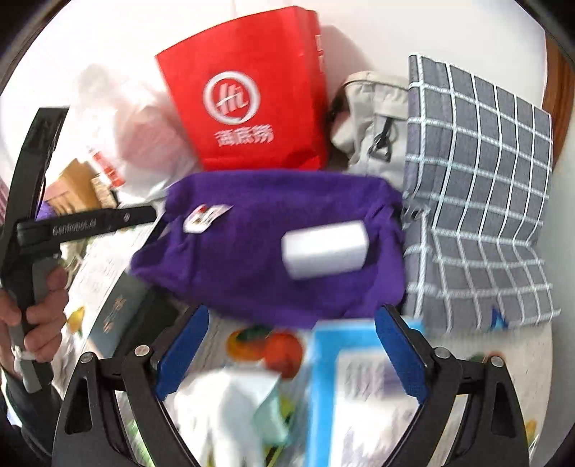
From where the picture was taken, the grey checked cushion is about 16.0 centimetres away.
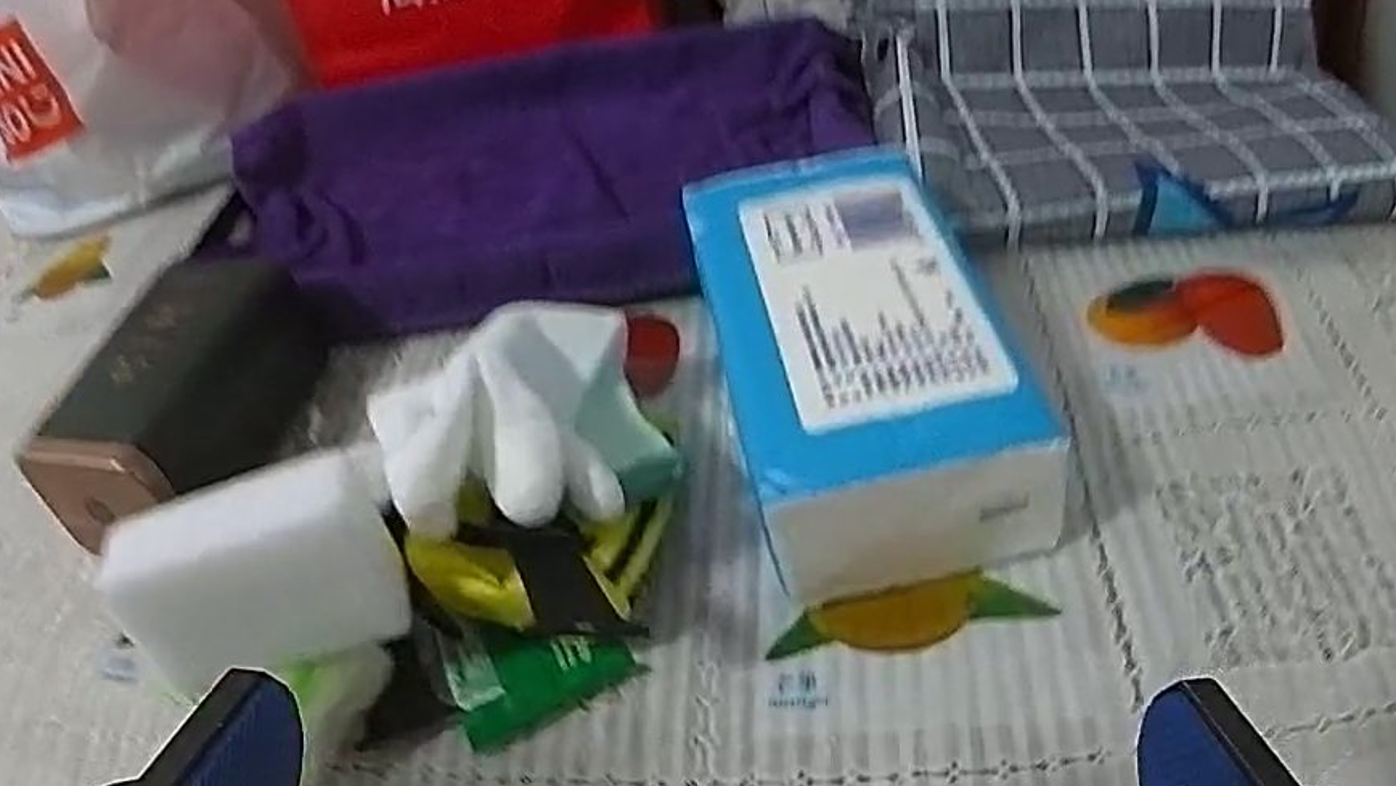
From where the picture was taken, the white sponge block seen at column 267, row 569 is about 23.9 centimetres away.
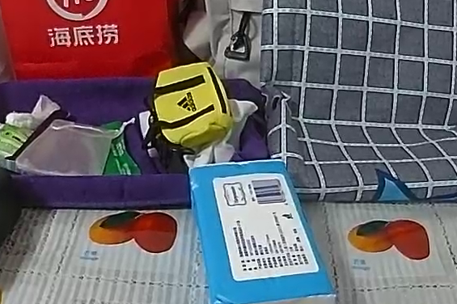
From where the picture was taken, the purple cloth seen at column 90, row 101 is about 63.3 centimetres away.
